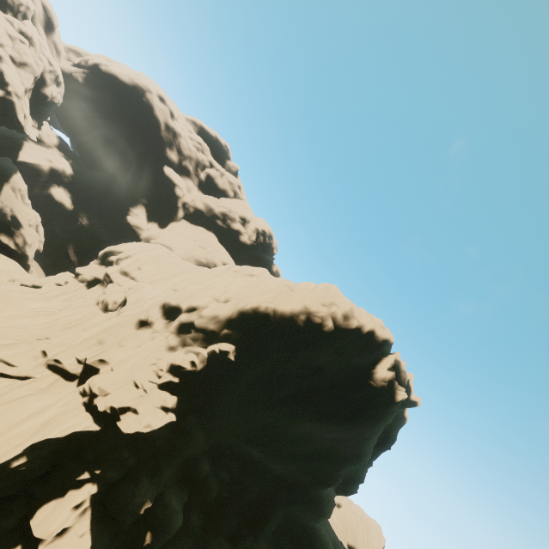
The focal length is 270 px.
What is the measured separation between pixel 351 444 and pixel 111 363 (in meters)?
20.9

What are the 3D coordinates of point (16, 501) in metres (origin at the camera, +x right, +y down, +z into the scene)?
(-12.35, 10.87, 13.22)

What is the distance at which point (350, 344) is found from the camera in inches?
935

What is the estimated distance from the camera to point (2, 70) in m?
44.9

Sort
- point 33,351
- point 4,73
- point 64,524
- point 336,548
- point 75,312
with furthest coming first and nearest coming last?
point 4,73
point 336,548
point 75,312
point 33,351
point 64,524

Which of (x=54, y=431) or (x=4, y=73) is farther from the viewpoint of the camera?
(x=4, y=73)

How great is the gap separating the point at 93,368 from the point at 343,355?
63.5 ft

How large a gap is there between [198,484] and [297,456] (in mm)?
8562

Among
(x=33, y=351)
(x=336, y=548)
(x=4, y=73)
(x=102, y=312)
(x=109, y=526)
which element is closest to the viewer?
(x=109, y=526)

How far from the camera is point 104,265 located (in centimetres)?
4018

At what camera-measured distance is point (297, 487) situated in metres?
25.4

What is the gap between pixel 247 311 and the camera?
2124 cm

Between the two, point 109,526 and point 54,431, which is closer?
point 54,431

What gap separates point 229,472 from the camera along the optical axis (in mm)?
22878

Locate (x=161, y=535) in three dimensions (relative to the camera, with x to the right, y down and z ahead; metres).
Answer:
(-6.76, 15.60, 16.46)

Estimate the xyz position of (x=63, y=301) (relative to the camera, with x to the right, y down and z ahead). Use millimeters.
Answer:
(-25033, 3260, 32656)

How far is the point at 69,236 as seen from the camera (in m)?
72.9

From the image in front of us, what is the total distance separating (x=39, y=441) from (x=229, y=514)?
1645cm

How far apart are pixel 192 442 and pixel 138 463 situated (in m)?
3.44

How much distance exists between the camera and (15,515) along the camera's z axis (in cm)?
1289

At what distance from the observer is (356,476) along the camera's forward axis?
35953 millimetres

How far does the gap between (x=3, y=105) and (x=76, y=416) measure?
184 feet

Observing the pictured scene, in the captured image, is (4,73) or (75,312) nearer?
(75,312)
